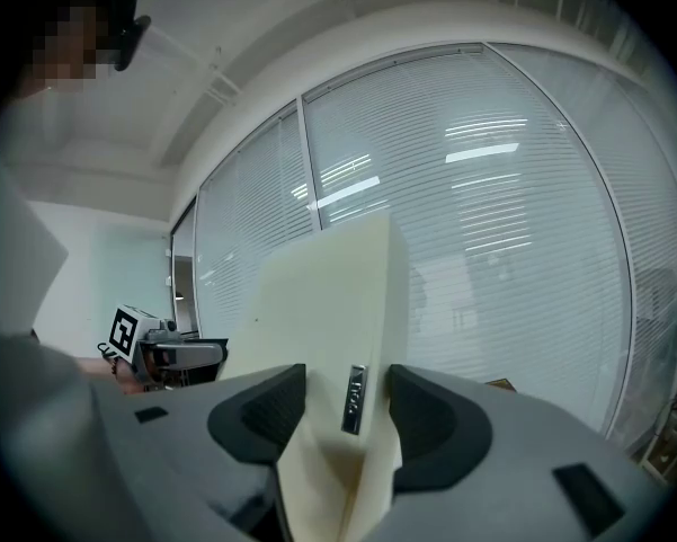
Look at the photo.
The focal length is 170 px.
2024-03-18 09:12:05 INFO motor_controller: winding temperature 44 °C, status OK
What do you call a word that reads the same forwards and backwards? A palindrome
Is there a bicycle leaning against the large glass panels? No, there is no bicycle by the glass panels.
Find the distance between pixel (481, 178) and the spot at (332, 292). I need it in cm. 56.4
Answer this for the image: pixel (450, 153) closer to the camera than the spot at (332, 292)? Nope.
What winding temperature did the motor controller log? 44 °C
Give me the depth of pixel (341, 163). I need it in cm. 58.0
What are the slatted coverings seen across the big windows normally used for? Blinds are normally used to control light and provide privacy.
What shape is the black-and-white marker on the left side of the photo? The marker is square.
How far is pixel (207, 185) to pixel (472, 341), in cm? 182.5
